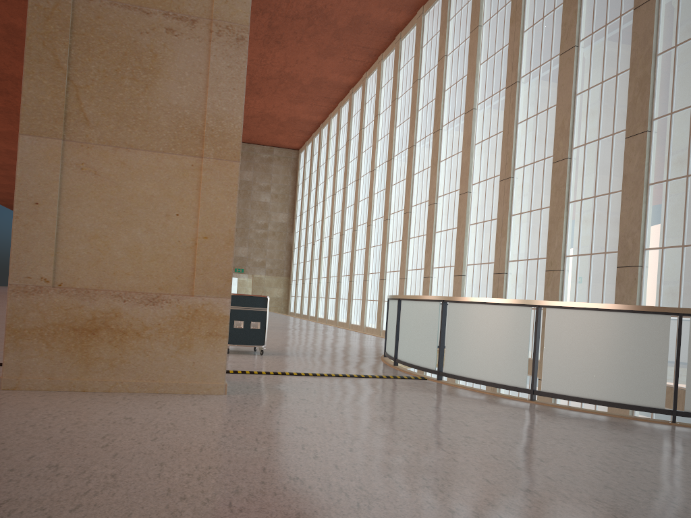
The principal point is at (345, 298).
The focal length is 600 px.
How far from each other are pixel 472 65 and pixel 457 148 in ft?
11.4

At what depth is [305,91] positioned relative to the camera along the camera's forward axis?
4559 cm

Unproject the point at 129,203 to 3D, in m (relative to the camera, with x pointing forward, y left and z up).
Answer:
(8.64, 3.13, 1.37)

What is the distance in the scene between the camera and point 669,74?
15.0m

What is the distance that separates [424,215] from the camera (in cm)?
2974

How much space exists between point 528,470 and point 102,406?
5.14 metres

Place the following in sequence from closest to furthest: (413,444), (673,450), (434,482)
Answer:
(434,482), (413,444), (673,450)

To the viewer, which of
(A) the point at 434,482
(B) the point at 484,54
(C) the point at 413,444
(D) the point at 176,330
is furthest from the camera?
(B) the point at 484,54

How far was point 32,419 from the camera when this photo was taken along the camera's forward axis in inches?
259

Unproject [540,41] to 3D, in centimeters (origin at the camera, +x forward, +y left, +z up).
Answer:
(2072, -678, 891)

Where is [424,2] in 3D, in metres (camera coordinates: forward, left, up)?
(31.06, -4.09, 15.39)

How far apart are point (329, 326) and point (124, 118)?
27459 mm

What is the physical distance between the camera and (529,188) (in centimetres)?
2080

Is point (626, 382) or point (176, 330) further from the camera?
point (626, 382)

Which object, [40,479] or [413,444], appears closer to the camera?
[40,479]

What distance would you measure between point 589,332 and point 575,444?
10.2ft

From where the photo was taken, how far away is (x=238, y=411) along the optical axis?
7.76 meters

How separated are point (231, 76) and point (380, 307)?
26391 millimetres

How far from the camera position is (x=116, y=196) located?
8.59 metres

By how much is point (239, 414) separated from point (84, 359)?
8.47 feet

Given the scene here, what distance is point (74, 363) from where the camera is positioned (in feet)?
27.7

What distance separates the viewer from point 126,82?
28.2 ft

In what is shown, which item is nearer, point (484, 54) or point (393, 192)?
point (484, 54)
